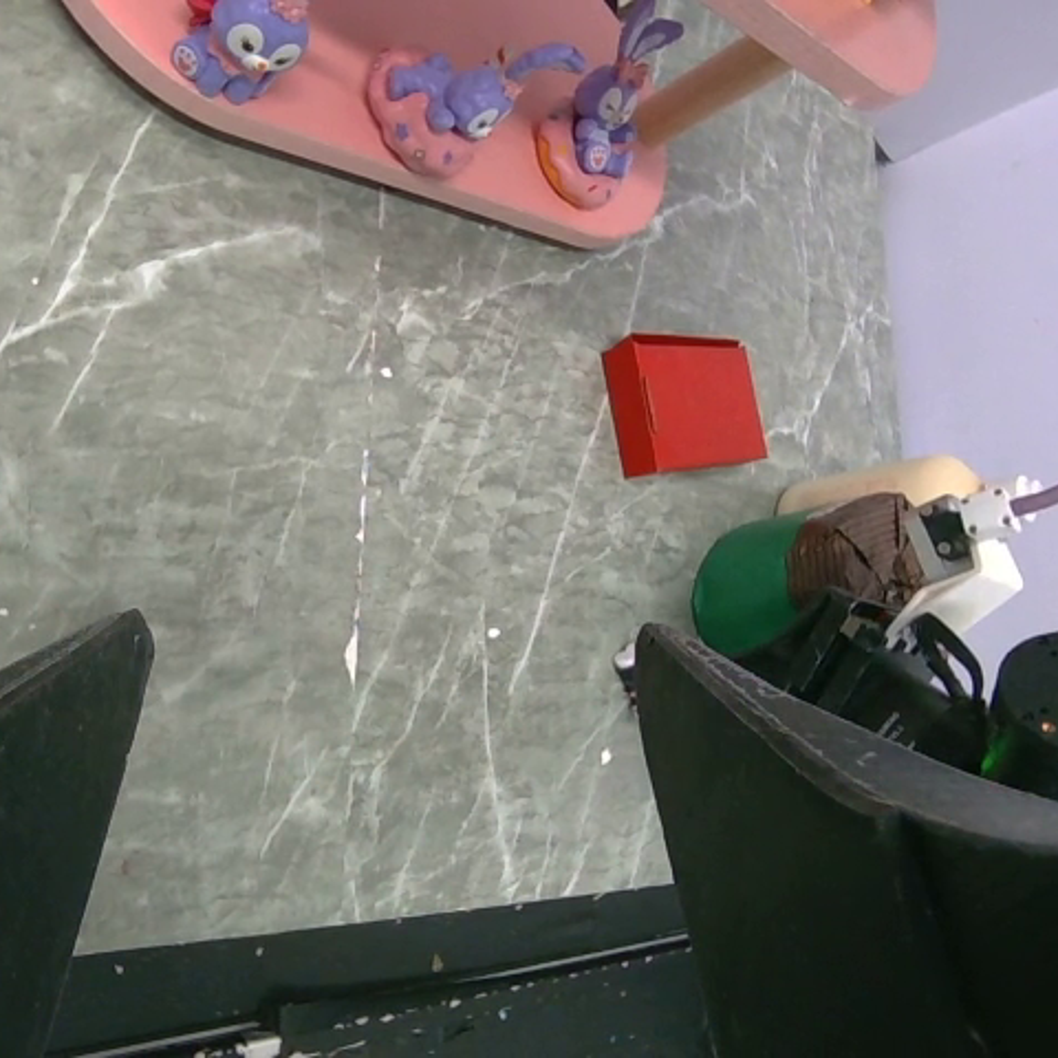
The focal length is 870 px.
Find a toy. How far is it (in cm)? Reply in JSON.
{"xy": [241, 42], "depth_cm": 32.2}
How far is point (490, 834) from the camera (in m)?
0.425
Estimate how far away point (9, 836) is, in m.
0.101
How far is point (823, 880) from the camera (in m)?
0.078
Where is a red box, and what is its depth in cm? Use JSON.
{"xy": [682, 391], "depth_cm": 53.9}
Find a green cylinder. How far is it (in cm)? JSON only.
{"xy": [741, 605], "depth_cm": 52.4}
